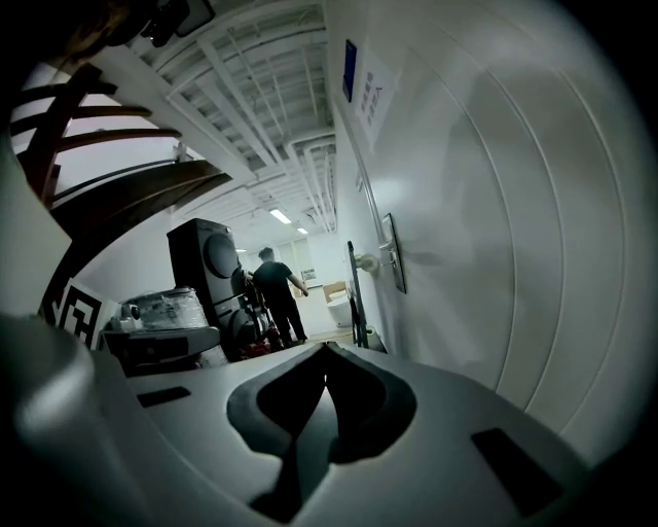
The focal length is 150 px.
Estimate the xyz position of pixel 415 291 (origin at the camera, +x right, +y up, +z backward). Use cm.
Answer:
(31.0, -8.6, -49.8)

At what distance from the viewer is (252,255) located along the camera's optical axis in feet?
16.979

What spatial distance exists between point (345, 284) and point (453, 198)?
3.601 m

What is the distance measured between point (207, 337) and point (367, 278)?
1486 millimetres

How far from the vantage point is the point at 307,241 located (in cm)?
619.6

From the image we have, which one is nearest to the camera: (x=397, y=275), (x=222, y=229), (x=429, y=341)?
(x=429, y=341)

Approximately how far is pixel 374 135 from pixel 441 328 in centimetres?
68.3

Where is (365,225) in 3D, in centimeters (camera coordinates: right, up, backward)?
(29.2, 31.6, -114.8)

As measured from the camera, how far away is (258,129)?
1.016 metres

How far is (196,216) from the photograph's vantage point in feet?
7.779

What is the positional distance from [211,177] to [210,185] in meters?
0.117

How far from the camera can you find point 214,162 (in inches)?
49.74

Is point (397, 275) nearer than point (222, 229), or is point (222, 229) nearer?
point (397, 275)

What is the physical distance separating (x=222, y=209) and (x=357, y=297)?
2.988 meters

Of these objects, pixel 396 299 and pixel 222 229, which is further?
pixel 222 229

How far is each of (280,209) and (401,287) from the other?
11.185 feet

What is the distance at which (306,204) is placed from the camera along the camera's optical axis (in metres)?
3.633

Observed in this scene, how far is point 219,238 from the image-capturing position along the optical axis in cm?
144.2

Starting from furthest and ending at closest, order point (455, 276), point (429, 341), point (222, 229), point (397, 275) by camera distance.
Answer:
1. point (222, 229)
2. point (397, 275)
3. point (429, 341)
4. point (455, 276)

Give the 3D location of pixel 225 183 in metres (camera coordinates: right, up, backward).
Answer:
(-1.360, 1.119, -1.718)

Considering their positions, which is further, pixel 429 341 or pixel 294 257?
pixel 294 257

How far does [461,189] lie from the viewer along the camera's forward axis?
21.4 centimetres

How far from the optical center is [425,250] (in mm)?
391
